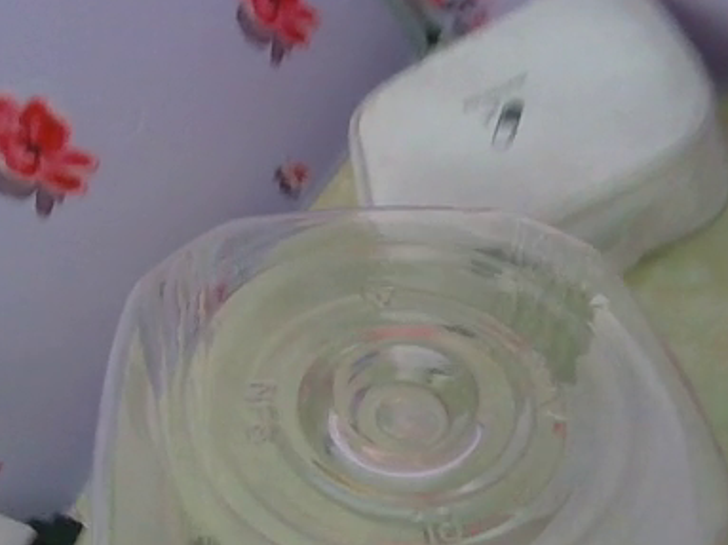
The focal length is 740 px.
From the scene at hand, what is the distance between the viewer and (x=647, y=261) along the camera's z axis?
527mm

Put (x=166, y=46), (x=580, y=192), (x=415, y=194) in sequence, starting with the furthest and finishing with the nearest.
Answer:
(x=166, y=46) → (x=415, y=194) → (x=580, y=192)

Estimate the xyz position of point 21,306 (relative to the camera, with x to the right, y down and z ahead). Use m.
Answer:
(-0.320, 0.032, 0.700)

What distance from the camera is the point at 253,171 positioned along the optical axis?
2.632 feet

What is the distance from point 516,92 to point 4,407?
0.559 m

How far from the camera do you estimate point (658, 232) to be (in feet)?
1.645

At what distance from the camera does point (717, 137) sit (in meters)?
0.478

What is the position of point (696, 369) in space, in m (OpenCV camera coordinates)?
(0.213, 0.062, 0.465)

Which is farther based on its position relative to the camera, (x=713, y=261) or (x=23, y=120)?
(x=23, y=120)

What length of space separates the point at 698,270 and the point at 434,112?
9.26 inches

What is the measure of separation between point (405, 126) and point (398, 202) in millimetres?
80

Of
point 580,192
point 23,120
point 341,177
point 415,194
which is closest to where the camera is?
point 580,192

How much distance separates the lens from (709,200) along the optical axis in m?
0.501

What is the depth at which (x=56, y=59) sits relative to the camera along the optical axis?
25.53 inches

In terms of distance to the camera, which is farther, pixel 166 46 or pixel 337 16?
pixel 337 16

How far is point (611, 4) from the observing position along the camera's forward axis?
1.813 ft

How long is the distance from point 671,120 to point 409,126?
0.212 meters

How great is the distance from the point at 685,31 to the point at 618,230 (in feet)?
0.731

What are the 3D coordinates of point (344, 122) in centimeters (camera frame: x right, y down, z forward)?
(-2.1, -17.1, 85.0)

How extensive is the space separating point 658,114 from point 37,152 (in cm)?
51.6

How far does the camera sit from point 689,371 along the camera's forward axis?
46.3cm

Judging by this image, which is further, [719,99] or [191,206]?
[191,206]

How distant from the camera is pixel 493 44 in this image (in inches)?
23.76
